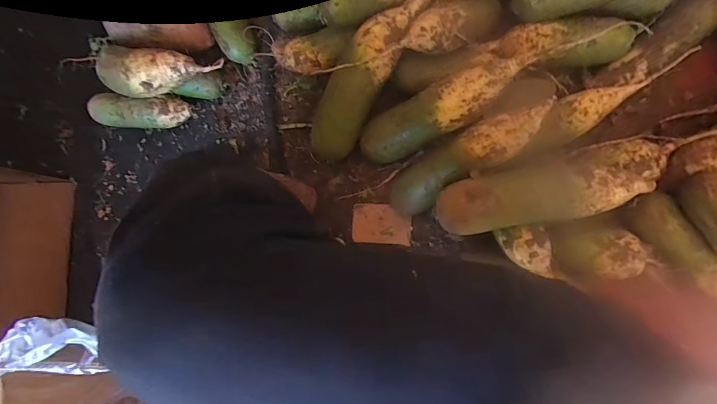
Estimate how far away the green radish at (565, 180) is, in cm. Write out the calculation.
Opposite edges: (437, 220), (666, 162)
Real size ≈ 29.6 cm
Size in the image = √((666 − 437)² + (220 − 162)²) = 236 px
Focal length ≈ 400 px
Depth = focal length × real size / size in the image = 400 × 29.6 / 236 = 50.2 cm
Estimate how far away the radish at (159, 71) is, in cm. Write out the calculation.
Opposite edges: (95, 58), (221, 68)
Real size ≈ 18.6 cm
Size in the image = √((221 − 95)² + (68 − 58)²) = 126 px
Depth = focal length × real size / size in the image = 400 × 18.6 / 126 = 59.0 cm
